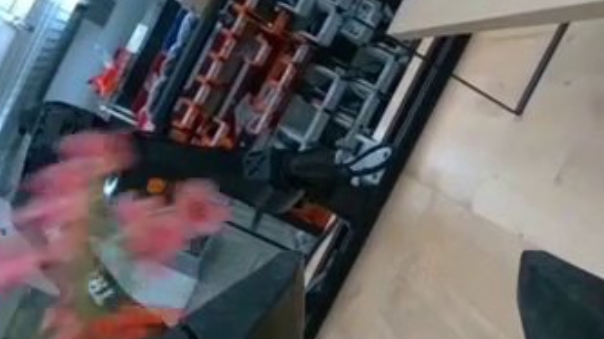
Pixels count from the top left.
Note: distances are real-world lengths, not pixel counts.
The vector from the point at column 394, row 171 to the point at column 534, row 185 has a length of 28.8 centimetres.
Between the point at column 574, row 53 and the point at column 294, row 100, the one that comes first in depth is the point at column 574, row 53.
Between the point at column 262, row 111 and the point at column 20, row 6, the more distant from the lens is the point at column 20, row 6.
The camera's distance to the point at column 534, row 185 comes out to 46.2 centimetres.
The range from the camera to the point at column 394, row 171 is 74.2 centimetres.
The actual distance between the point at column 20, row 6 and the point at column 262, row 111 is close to 205.1 centimetres.
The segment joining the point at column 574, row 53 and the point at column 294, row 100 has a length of 183.5 centimetres.
